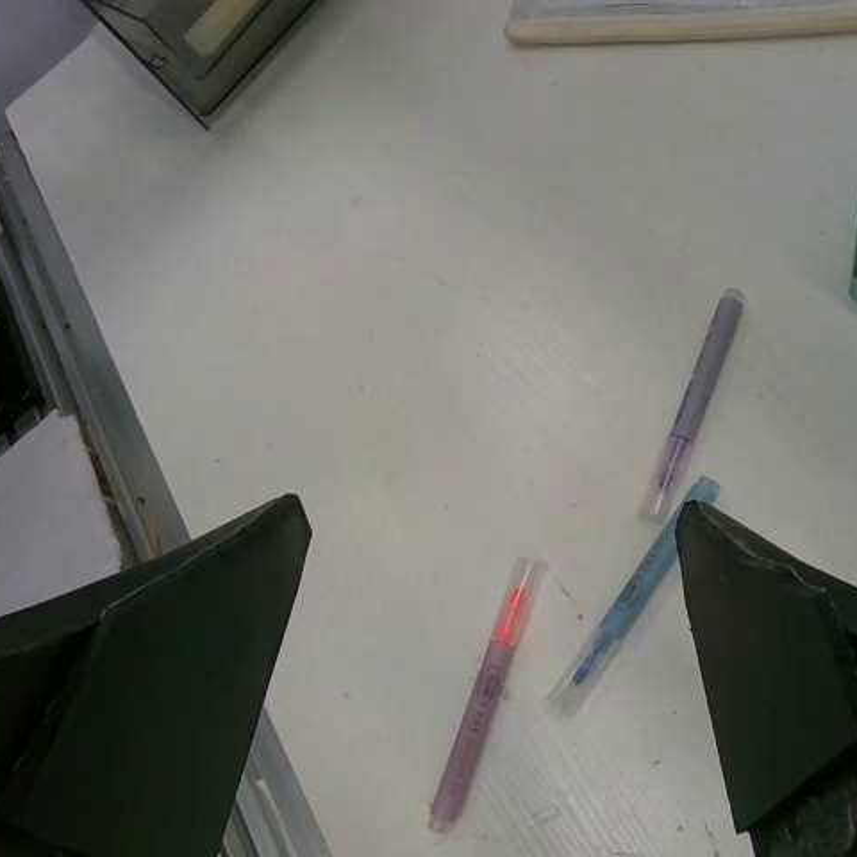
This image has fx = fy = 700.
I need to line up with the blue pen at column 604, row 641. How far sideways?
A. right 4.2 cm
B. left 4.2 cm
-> A
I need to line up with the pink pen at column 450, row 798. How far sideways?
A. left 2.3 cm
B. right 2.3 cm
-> A
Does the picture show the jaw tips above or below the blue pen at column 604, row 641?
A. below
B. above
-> B
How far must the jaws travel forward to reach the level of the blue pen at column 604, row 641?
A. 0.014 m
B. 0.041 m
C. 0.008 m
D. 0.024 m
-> B
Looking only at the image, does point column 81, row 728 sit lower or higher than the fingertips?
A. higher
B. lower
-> B
